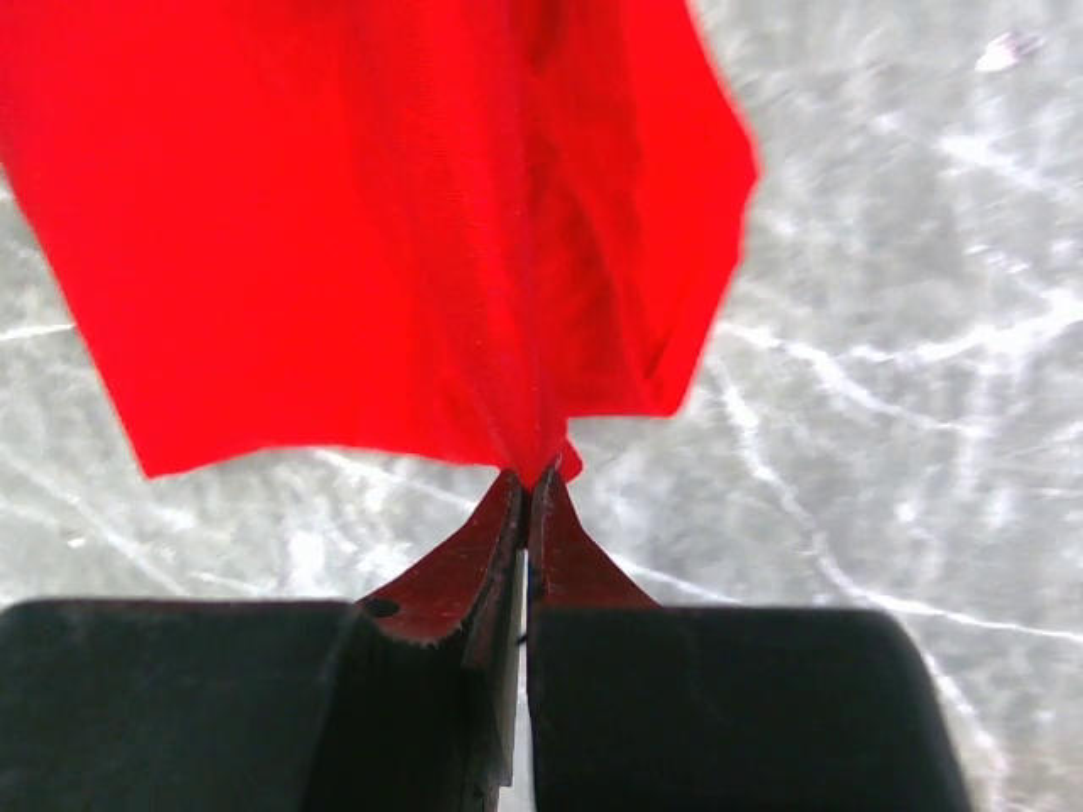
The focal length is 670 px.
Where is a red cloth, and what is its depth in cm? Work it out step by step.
Position in the image: (276, 186)
Edge pixels: (41, 240), (738, 240)
Size in the image = 738 - 41 = 697 px
Real size ~ 23.6 cm
Depth = focal length * real size / size in the image = 670 * 23.6 / 697 = 22.7 cm
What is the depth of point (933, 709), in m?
0.032
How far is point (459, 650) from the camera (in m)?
0.048
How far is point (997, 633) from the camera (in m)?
0.275
